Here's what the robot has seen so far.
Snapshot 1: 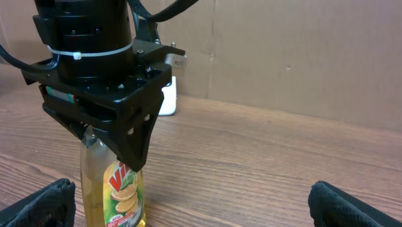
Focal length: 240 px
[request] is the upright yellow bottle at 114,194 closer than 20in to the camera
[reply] Yes.
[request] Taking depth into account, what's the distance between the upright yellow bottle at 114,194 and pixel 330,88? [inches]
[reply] 21.0in.
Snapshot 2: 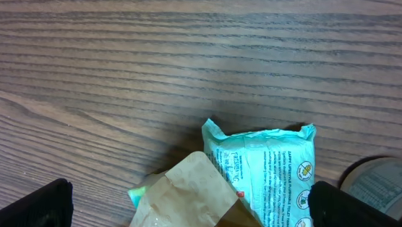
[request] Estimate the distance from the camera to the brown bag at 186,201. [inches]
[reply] 5.7in.
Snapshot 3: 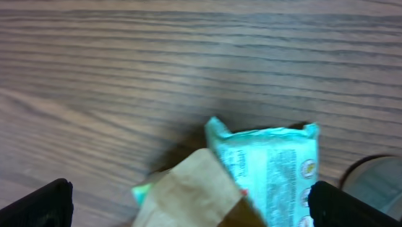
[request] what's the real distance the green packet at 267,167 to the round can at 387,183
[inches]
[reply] 2.7in.
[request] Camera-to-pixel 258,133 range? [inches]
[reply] 6.1in.
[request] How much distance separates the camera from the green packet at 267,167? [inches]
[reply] 6.0in.
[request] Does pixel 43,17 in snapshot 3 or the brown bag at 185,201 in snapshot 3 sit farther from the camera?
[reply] Pixel 43,17 in snapshot 3.
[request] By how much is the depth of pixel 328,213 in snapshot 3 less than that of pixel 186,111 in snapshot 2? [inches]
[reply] 3.9in.
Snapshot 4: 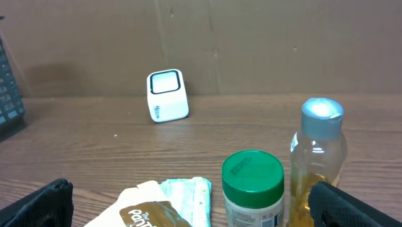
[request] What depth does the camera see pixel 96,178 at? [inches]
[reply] 15.8in.
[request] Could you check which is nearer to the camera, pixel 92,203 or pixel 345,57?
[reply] Pixel 92,203.
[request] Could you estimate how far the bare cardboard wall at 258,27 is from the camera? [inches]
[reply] 21.3in.
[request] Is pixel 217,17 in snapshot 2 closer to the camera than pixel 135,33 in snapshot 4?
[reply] Yes.
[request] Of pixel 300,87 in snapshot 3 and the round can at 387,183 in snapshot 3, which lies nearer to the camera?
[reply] The round can at 387,183 in snapshot 3.
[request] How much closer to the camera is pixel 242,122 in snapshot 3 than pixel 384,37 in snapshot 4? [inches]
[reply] 11.7in.
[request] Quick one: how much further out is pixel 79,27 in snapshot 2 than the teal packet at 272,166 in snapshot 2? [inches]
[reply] 1.5in.
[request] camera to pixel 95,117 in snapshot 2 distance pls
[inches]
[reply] 7.6in.
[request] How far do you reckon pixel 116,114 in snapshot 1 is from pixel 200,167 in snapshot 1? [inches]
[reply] 10.1in.
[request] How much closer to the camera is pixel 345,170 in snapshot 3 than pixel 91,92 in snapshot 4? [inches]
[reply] 24.3in.
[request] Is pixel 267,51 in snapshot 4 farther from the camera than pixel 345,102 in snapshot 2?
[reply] Yes.
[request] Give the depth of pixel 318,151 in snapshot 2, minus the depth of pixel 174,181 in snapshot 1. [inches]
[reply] -7.4in.
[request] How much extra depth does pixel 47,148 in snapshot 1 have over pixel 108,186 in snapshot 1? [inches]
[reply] 7.8in.
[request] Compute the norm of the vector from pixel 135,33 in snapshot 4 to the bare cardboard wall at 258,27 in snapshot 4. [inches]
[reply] 13.0in.
